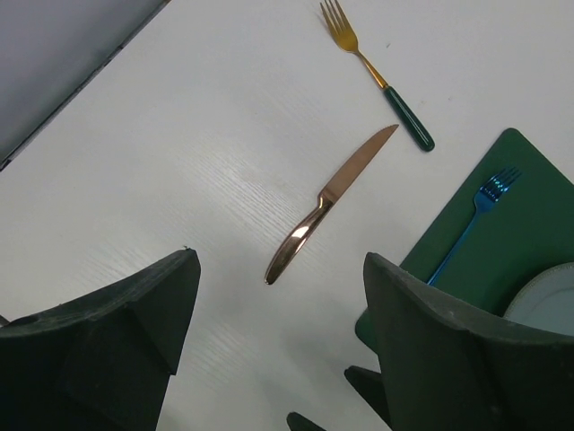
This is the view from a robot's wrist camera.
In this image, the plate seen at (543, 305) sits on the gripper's right.
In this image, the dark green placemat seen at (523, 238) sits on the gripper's right.
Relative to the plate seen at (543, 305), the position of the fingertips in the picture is higher.
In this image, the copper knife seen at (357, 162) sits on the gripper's right.
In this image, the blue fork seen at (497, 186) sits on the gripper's right.
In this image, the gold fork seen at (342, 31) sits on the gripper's right.
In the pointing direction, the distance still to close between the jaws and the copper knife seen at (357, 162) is 7.8 inches.
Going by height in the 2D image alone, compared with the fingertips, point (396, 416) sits lower.
